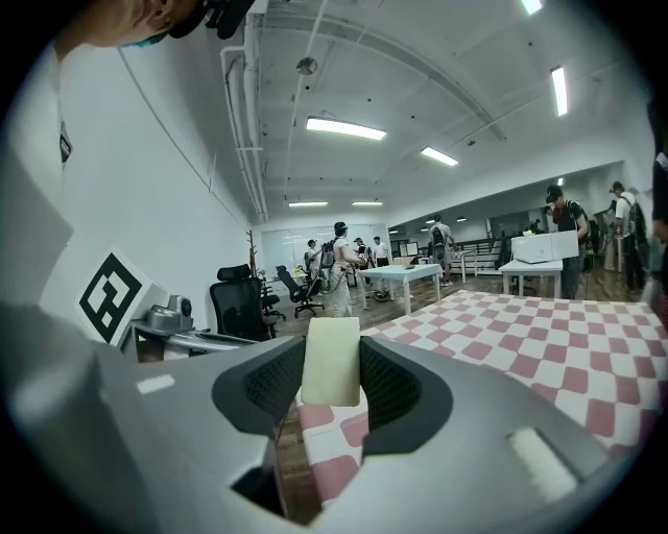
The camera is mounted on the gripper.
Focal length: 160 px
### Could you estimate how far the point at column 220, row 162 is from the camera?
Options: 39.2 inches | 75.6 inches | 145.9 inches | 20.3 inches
75.6 inches

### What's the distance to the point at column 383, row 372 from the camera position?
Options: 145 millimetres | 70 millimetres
70 millimetres

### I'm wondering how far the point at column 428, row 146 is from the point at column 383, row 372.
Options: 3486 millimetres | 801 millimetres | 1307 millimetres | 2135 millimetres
3486 millimetres

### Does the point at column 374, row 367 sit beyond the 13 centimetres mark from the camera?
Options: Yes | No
No

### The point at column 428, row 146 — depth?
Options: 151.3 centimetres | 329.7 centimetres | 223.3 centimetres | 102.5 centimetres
223.3 centimetres

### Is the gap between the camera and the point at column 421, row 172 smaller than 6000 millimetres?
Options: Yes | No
Yes

